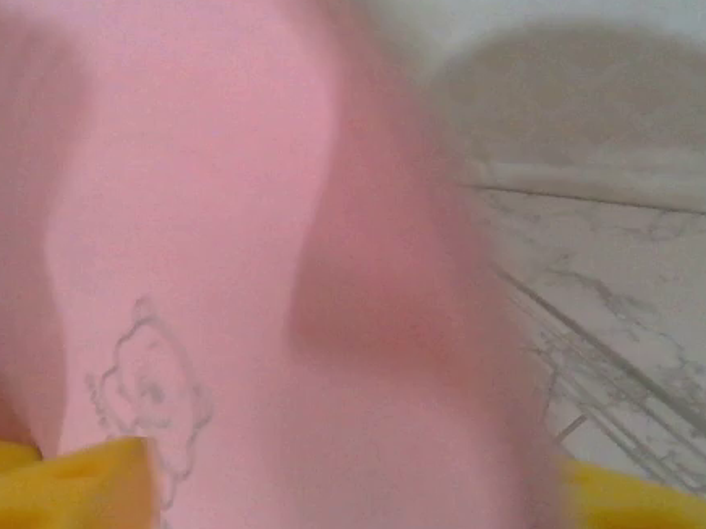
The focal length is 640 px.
Estimate depth: the spot at (666, 80). (in meters)
=> roughly 0.407 metres
Estimate the camera's range to the spot at (611, 117). (in meters)
=> roughly 0.452 metres
What's the camera's distance to the spot at (650, 304), in meters?
=> roughly 0.477 metres
Tell me the distance between the camera and the spot at (645, 390). (in meters)
=> roughly 0.447 metres
Which one's nearer, the spot at (65, 309) or the spot at (493, 109)?
=> the spot at (65, 309)
Estimate the distance between the camera and the spot at (80, 322). (in meters)
=> roughly 0.154 metres
